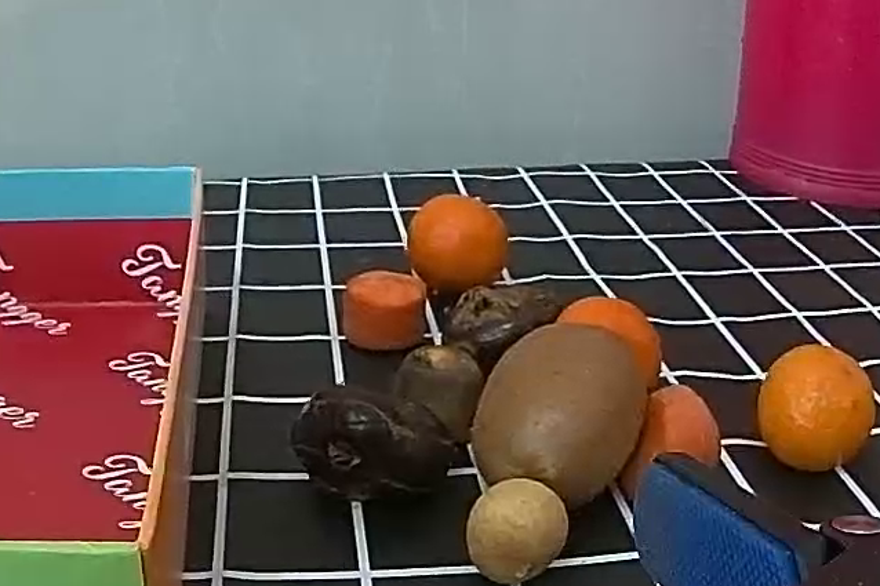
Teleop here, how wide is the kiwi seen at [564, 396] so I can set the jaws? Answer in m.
0.045 m

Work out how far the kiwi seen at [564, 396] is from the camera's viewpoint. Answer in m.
0.268 m

